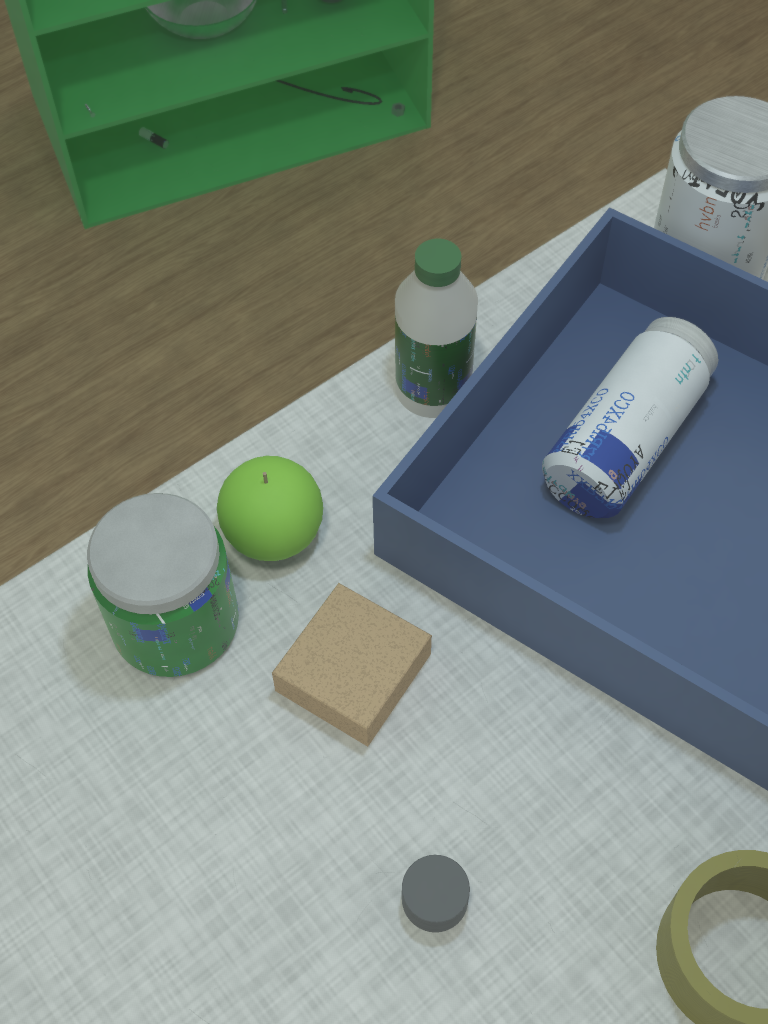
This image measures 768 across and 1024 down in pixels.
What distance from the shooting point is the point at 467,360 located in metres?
0.920

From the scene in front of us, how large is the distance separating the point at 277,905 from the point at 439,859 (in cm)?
9.9

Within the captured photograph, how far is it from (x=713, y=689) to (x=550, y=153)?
4.795 ft

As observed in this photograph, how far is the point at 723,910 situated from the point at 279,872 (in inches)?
10.27

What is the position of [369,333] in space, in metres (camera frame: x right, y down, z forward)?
(-0.021, -0.253, 1.884)

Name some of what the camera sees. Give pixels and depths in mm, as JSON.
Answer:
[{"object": "bottle", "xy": [434, 329], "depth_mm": 875}, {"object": "cylinder", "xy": [435, 893], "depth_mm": 758}]

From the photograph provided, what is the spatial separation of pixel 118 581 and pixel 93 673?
0.106 m

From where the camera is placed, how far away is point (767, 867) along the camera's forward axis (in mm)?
738

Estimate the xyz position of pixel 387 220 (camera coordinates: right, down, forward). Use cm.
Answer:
(0.5, -43.9, 199.7)

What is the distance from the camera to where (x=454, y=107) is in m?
2.123

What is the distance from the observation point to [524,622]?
840mm

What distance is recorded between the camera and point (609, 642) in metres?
0.792

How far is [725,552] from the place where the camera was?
0.895 meters

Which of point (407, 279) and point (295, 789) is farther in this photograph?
point (407, 279)

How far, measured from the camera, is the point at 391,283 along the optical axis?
1.932 m

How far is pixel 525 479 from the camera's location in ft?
3.043

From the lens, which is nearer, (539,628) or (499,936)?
(499,936)
